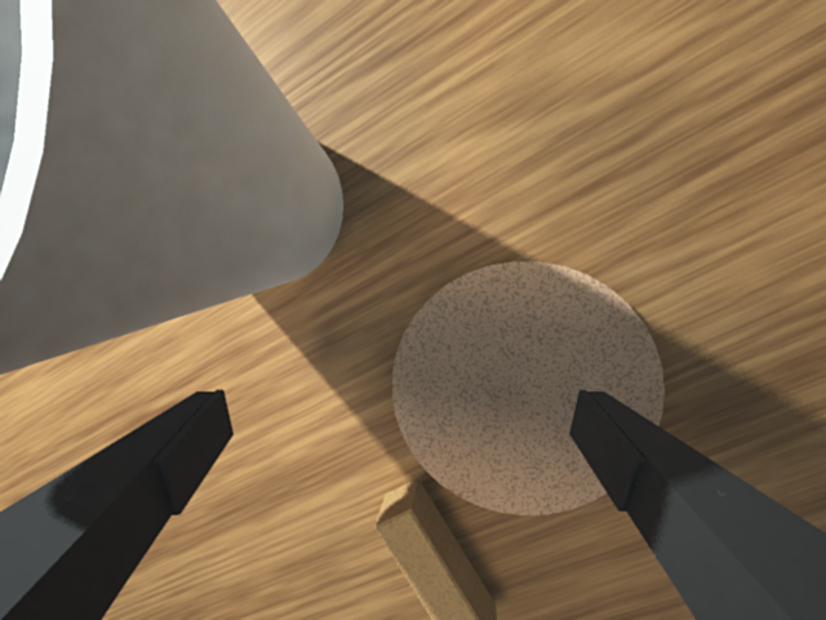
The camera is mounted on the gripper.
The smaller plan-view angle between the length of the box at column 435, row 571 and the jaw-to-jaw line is 58 degrees.
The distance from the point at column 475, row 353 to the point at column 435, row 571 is 0.078 meters.
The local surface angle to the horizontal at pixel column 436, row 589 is 0 degrees.
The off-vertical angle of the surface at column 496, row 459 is 90 degrees.
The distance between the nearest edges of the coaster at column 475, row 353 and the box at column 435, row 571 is 0.006 meters.
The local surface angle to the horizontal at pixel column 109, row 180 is 83 degrees.
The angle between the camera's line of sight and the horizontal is 79 degrees.
